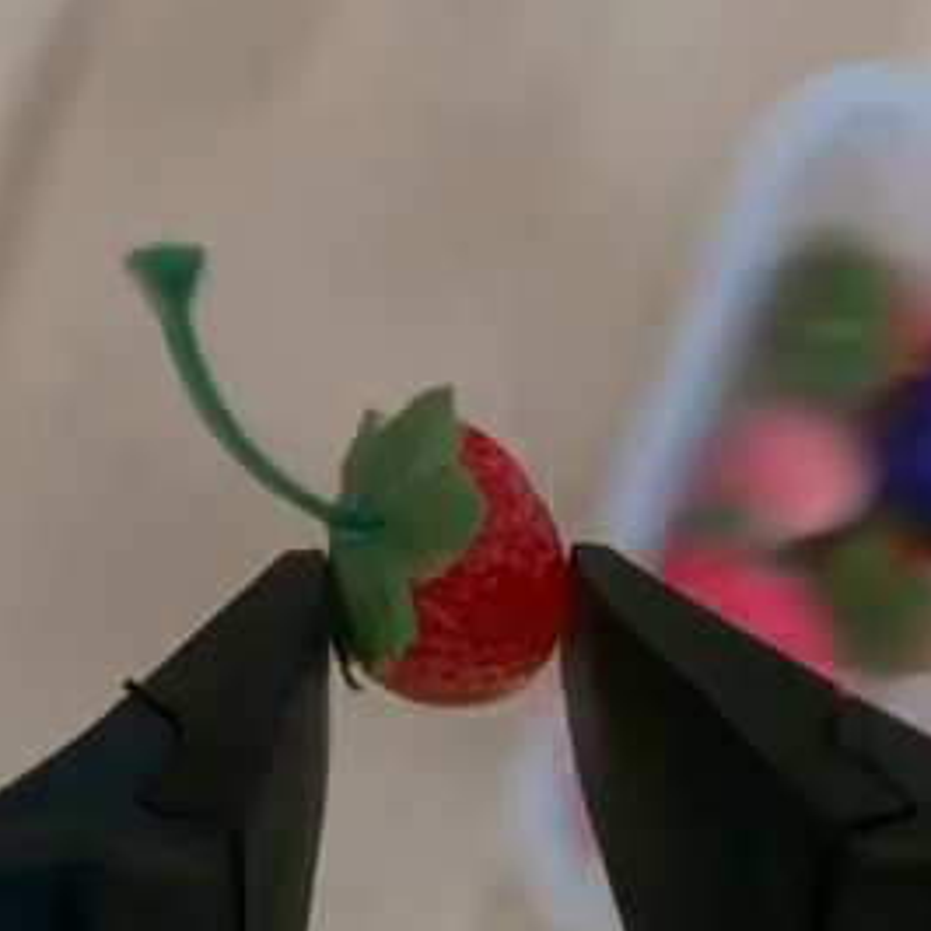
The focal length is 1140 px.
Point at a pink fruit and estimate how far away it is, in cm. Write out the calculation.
Position in the image: (722, 572)
Opposite edges: (677, 550), (831, 640)
Size in the image = √((831 − 677)² + (640 − 550)²) = 178 px
Actual size ≈ 3.5 cm
Depth = focal length × actual size ÷ size in the image = 1140 × 3.5 ÷ 178 = 22.4 cm
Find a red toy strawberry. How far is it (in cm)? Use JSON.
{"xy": [449, 568], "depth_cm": 9.3}
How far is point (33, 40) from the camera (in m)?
0.25
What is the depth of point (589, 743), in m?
0.09
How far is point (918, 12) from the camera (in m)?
0.27
